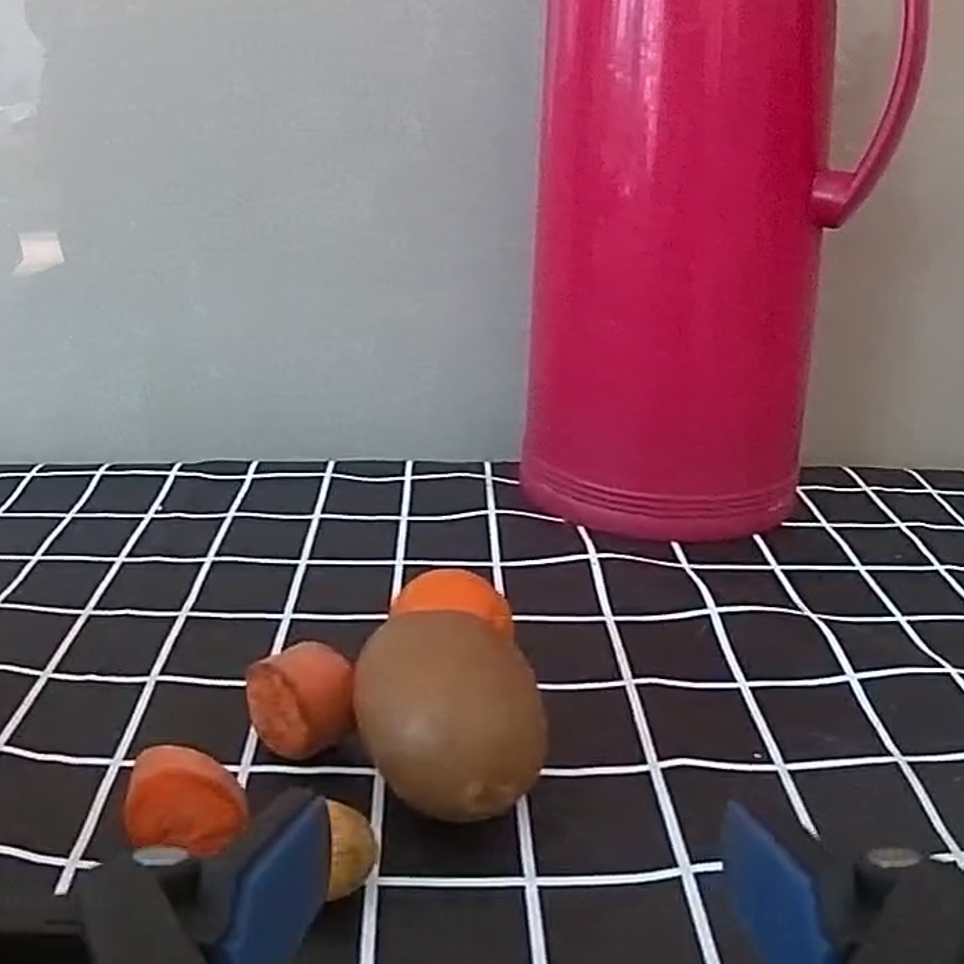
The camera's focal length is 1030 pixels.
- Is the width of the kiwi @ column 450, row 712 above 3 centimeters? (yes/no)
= yes
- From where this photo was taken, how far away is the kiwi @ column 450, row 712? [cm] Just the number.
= 25
